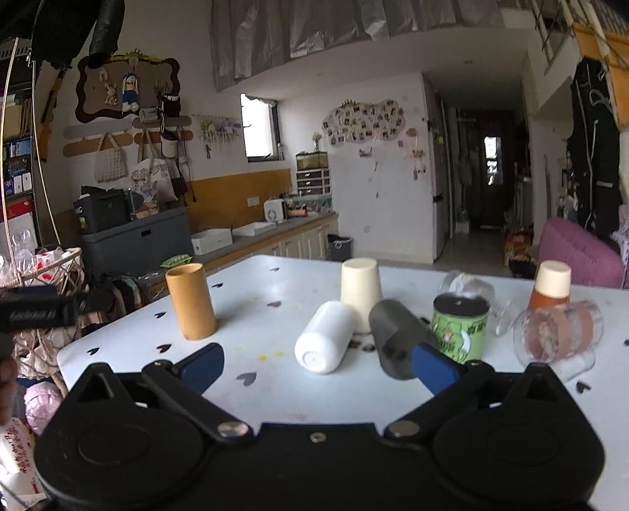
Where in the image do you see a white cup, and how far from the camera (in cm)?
[326,342], 32.6 cm

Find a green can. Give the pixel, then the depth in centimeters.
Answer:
(458,328), 29.2 centimeters

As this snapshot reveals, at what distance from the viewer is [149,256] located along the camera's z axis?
5.044 ft

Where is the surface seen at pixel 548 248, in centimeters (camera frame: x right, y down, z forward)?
(97.4, -10.6, 97.6)

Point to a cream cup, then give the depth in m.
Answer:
[361,290], 0.409 m

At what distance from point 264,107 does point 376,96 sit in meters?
1.221

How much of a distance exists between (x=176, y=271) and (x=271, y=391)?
0.879 ft

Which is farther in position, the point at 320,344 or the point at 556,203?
the point at 556,203

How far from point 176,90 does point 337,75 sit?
4.612ft

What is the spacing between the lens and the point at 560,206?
1.462 meters

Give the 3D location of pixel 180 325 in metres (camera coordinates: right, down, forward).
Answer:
(-0.234, 0.087, 0.443)

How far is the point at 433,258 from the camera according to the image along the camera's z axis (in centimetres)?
268.8

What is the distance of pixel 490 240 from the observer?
10.751 ft

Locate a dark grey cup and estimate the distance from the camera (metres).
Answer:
(394, 340), 0.298 metres

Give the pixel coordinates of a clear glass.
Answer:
(469,290)

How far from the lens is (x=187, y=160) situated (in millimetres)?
2045

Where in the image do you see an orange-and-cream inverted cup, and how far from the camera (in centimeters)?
(550, 285), 31.5 centimeters

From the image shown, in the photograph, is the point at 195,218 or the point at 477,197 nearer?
the point at 195,218

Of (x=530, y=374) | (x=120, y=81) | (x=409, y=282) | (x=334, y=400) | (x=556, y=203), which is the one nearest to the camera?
(x=530, y=374)

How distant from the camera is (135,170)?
1.645 meters

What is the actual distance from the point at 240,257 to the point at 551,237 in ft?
6.022

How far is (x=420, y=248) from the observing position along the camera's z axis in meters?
2.716

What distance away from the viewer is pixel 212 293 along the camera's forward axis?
25.08 inches
